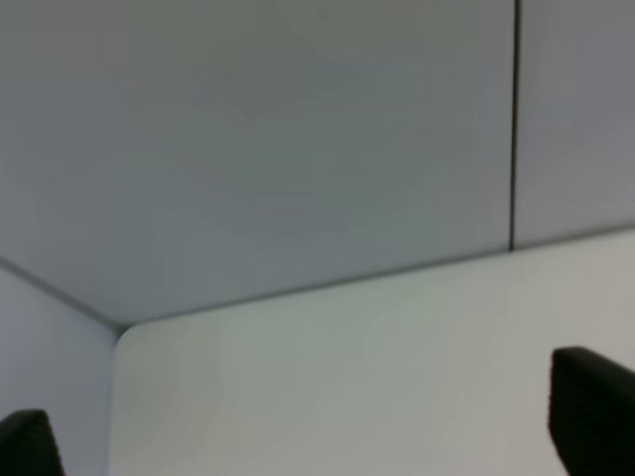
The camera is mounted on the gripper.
Estimate the distance between the camera and pixel (524, 200). (in cm) Roughly is fine. Tell me briefly. Answer: The depth of pixel (524, 200) is 48 cm.
Estimate the distance between the camera and pixel (518, 296). (in cm) Roughly is fine. Tell me briefly. Answer: The depth of pixel (518, 296) is 52 cm.
Estimate the distance between the camera and pixel (419, 399). (in cm) Roughly is fine. Tell me briefly. Answer: The depth of pixel (419, 399) is 50 cm.
Estimate the distance between the camera and pixel (147, 91). (in cm) Roughly is fine. Tell me briefly. Answer: The depth of pixel (147, 91) is 34 cm.
Estimate the distance between the camera and pixel (104, 303). (in cm) Roughly is fine. Tell me briefly. Answer: The depth of pixel (104, 303) is 55 cm.
Estimate the distance between the camera and pixel (271, 143). (in cm) Roughly is fine. Tell me briefly. Answer: The depth of pixel (271, 143) is 38 cm.
How distant is pixel (524, 200) from pixel (271, 143)? (in cm) Roughly is fine. Tell me briefly. Answer: The distance of pixel (271, 143) from pixel (524, 200) is about 22 cm.
